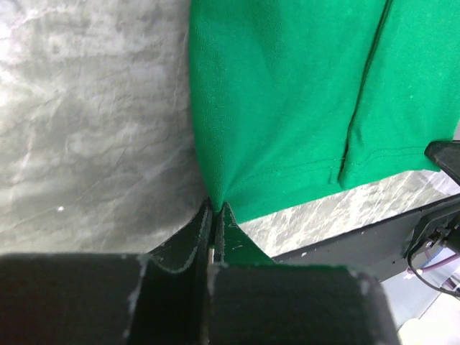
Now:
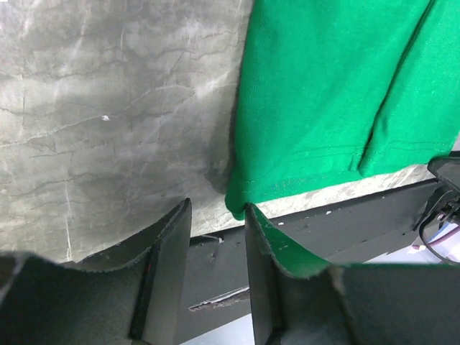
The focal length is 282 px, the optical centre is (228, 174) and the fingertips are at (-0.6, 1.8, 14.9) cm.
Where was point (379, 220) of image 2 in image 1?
[364, 252]
